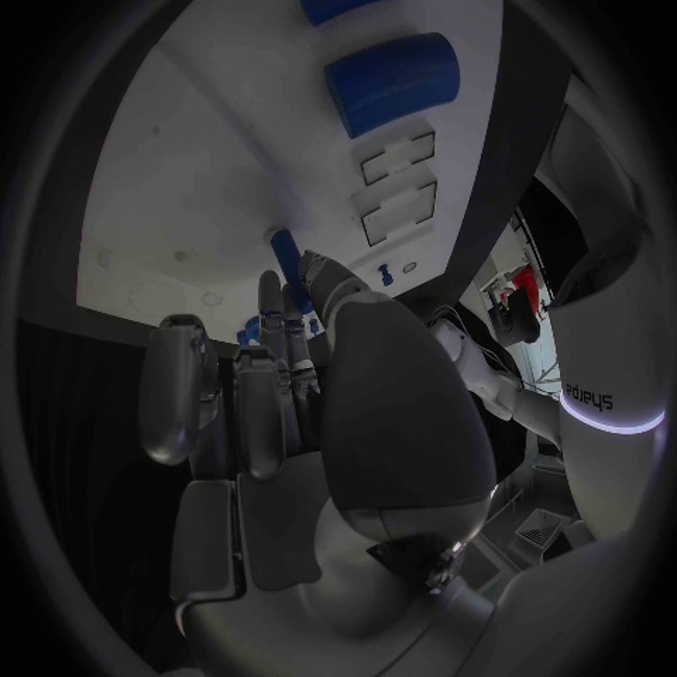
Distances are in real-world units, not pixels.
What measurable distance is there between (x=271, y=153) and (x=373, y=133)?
0.065 metres

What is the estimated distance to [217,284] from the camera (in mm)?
164

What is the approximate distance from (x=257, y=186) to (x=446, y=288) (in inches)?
18.67

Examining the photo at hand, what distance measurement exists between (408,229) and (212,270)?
200mm

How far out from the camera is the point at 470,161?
120mm

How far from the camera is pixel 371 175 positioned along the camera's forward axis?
11.4 centimetres

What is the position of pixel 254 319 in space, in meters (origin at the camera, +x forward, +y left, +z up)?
(0.258, 0.115, 0.021)

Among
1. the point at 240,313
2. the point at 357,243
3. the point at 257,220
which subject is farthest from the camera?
the point at 240,313

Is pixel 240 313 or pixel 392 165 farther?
pixel 240 313

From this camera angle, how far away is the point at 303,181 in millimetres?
117

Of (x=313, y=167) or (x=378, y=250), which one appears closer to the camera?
(x=313, y=167)

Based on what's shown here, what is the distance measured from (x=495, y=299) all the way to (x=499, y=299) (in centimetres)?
4.5

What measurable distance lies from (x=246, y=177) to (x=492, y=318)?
2278 millimetres

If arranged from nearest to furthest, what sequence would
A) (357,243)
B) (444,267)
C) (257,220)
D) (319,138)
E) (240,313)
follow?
(319,138), (257,220), (357,243), (240,313), (444,267)

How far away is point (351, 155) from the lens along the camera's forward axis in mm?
108

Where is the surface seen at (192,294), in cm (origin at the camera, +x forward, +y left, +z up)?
(16.6, 15.1, 3.8)

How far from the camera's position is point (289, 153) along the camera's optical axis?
0.095 metres

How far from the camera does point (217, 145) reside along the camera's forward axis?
2.61 inches

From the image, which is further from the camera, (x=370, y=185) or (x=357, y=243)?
(x=357, y=243)

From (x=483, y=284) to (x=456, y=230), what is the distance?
178.9 cm

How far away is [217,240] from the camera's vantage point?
0.115 m

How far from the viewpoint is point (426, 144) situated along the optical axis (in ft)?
0.317

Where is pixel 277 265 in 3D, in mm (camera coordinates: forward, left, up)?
(166, 53, 54)
